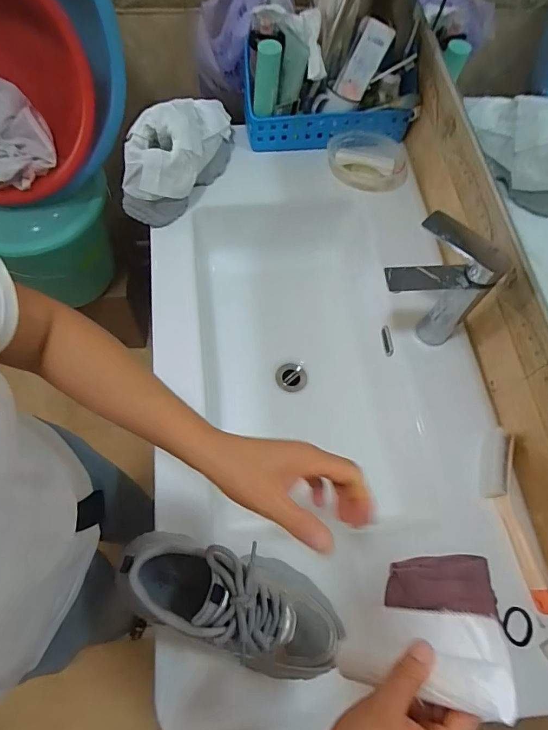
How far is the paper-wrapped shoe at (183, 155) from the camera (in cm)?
75.1
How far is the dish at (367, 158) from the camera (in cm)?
85.1
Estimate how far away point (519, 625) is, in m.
0.538
